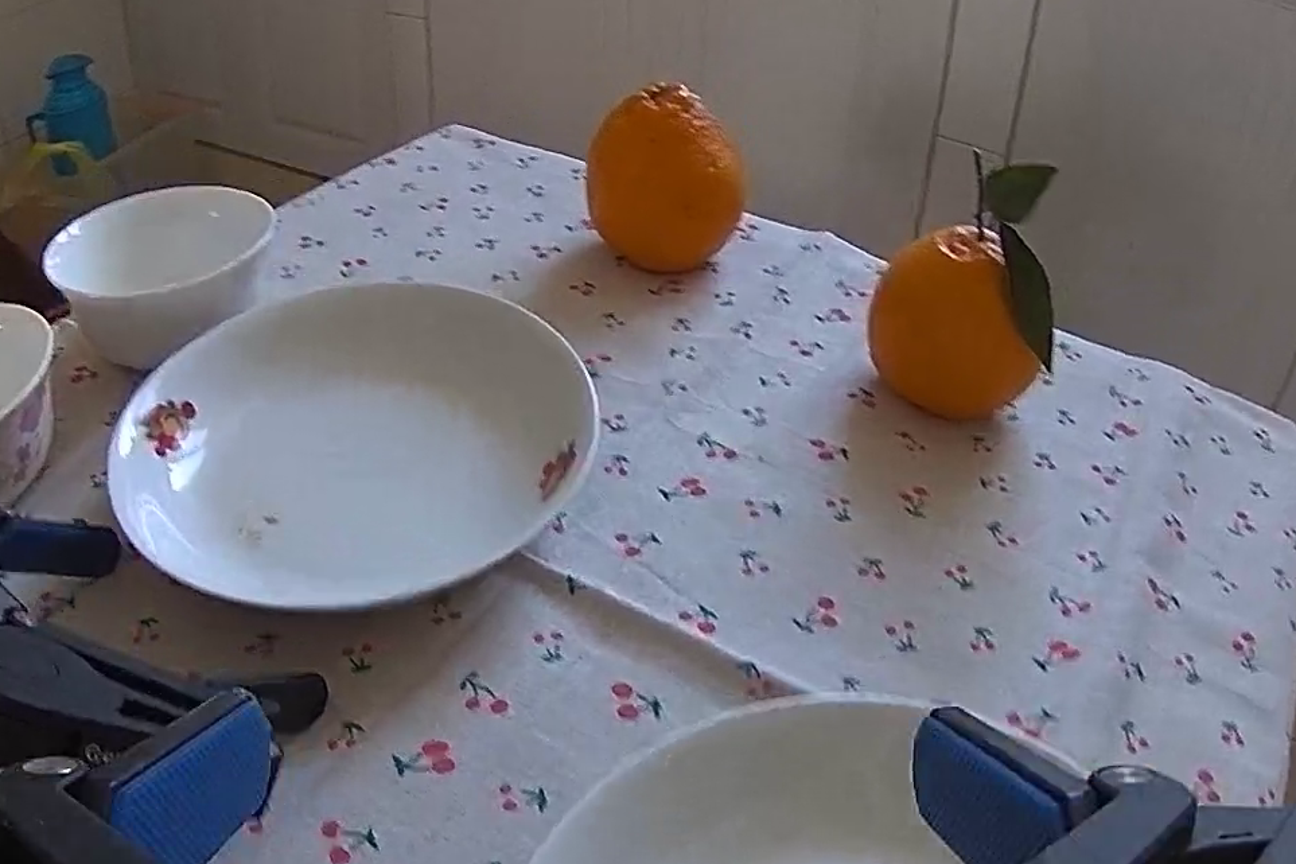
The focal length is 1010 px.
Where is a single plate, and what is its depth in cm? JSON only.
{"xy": [353, 446], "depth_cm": 39.8}
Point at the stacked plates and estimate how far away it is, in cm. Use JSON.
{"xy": [735, 848], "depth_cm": 26.1}
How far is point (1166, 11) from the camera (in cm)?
79.5
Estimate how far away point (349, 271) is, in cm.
50.8
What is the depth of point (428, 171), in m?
0.60
